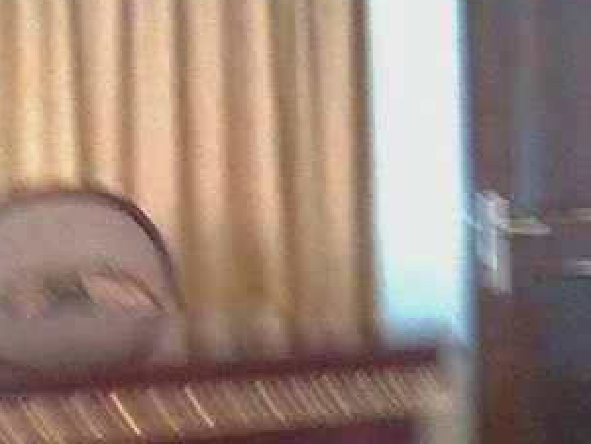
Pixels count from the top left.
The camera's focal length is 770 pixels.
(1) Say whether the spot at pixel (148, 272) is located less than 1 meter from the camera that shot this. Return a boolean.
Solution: false
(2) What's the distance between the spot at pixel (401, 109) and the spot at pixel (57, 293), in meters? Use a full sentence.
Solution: The distance of the spot at pixel (401, 109) from the spot at pixel (57, 293) is about 1.21 meters.
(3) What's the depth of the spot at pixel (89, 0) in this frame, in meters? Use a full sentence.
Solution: Along the camera's viewing axis, the spot at pixel (89, 0) is 2.61 meters out.
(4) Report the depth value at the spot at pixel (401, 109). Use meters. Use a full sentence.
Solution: From the viewpoint of this photo, the spot at pixel (401, 109) is 2.40 meters away.
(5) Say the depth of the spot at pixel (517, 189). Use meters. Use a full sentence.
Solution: The depth at the spot at pixel (517, 189) is 2.06 meters.
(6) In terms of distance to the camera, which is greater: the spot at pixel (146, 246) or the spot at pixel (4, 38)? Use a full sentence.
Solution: Ranking the spot at pixel (146, 246) and the spot at pixel (4, 38) by depth, the farther comes out as the spot at pixel (4, 38).
